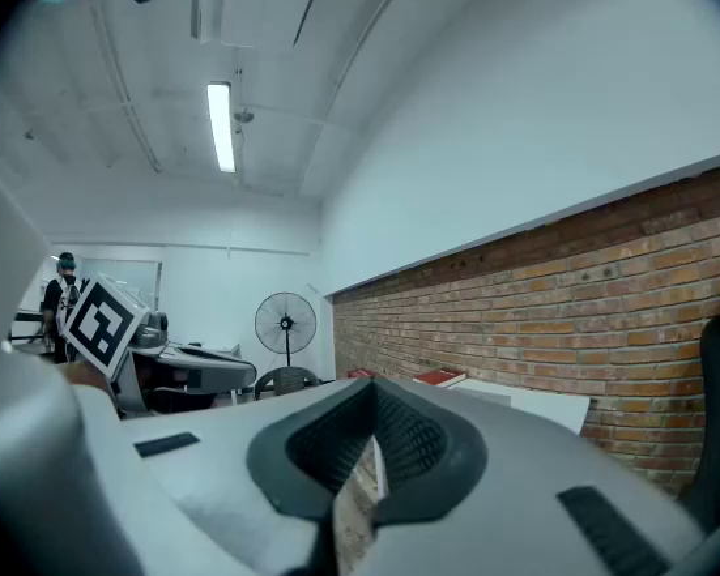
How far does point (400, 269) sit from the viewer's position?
1321mm

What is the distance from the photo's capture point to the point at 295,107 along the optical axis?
147.8cm

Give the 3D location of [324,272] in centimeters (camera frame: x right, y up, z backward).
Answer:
(-51.3, 22.4, -284.6)

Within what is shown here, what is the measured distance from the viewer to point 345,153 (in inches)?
85.77

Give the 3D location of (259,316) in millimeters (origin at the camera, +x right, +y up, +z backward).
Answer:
(-1264, -371, -2373)

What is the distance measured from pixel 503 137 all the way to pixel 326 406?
1007mm

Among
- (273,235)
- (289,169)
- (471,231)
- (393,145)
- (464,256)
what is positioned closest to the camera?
(471,231)

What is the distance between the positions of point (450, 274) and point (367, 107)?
1.833 m

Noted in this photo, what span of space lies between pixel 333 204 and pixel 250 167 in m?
1.323

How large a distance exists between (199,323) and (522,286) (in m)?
3.351

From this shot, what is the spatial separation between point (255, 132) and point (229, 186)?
1200mm

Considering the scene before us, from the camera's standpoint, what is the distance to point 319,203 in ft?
10.497

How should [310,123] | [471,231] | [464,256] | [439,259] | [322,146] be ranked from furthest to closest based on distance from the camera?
[322,146]
[310,123]
[439,259]
[464,256]
[471,231]

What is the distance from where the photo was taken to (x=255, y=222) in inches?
108.26

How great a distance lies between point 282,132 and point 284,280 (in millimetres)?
1973

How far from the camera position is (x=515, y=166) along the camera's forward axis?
539 mm

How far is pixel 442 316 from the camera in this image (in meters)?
1.101

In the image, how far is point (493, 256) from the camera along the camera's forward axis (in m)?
0.801

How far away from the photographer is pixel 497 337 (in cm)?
78.6

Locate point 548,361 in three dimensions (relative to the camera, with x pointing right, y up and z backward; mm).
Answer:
(732, -309, -566)

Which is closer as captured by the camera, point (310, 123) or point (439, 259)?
point (439, 259)

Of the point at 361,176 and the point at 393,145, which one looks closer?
the point at 393,145
